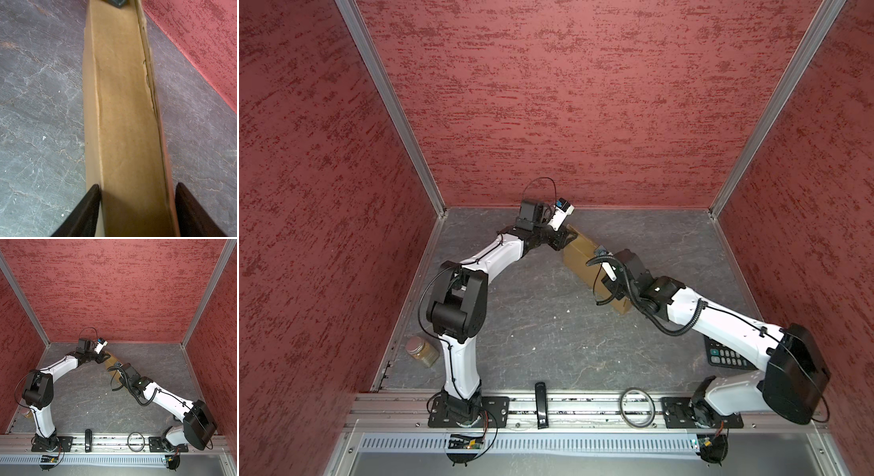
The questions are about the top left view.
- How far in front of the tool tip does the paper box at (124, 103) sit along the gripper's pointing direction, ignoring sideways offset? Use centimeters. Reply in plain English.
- The paper box at (124, 103) lies ahead of the gripper tips, along the gripper axis, by 3.8 cm.
